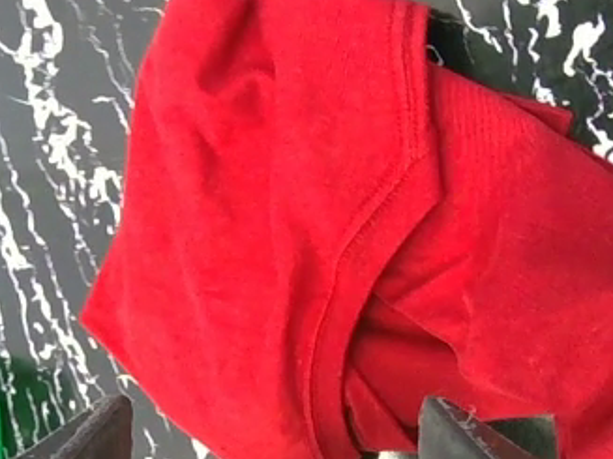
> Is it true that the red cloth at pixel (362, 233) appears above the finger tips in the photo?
yes
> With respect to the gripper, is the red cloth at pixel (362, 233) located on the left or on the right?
right
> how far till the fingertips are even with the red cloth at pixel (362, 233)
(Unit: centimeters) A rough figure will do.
17 centimetres
